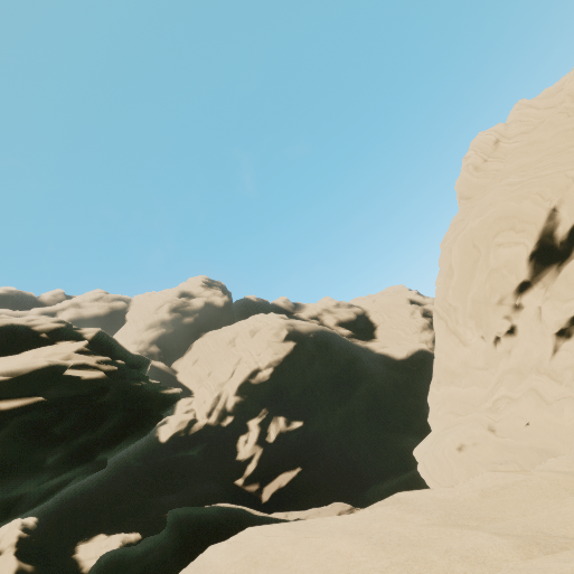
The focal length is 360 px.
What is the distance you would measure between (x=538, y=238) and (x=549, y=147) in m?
14.3

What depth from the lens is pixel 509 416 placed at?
29.2 m

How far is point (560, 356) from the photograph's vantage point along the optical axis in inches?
1095

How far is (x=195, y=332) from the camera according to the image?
7836 cm

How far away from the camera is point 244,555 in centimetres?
240

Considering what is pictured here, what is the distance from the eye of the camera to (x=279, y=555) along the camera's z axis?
2311 mm

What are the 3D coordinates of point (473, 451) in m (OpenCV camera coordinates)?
(14.73, 13.04, 29.97)

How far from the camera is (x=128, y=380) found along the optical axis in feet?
39.6

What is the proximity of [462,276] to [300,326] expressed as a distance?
39550mm

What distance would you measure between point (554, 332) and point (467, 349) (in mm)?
7943

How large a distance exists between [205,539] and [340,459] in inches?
1645

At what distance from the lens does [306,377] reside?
2515 inches

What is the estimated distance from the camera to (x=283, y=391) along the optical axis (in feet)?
193

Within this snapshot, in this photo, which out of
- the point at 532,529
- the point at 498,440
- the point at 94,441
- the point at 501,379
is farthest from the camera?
the point at 501,379

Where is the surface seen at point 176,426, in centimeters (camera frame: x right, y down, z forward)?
(-1658, 2071, 5301)

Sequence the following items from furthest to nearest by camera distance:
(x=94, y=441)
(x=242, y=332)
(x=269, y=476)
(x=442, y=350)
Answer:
(x=242, y=332)
(x=269, y=476)
(x=442, y=350)
(x=94, y=441)

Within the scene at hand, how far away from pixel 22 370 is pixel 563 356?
32.9 meters

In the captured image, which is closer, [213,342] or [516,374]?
[516,374]

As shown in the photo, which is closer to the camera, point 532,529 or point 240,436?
point 532,529

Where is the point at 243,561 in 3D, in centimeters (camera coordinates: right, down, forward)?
(-29, 175, 235)

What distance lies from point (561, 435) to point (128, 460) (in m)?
49.0

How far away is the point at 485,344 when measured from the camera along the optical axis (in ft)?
110

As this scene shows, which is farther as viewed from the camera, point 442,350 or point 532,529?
point 442,350
